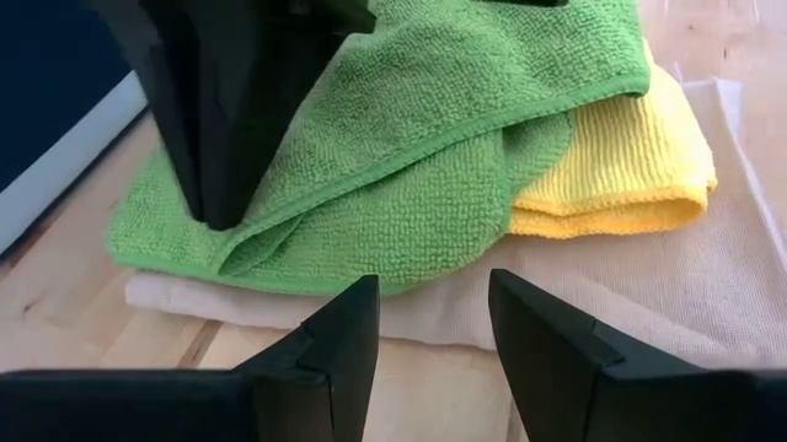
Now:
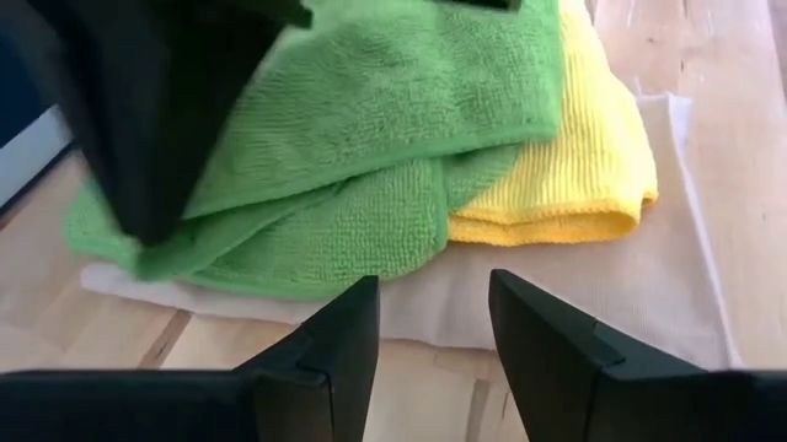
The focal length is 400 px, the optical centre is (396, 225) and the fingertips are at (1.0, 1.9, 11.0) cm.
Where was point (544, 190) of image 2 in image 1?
[598, 179]
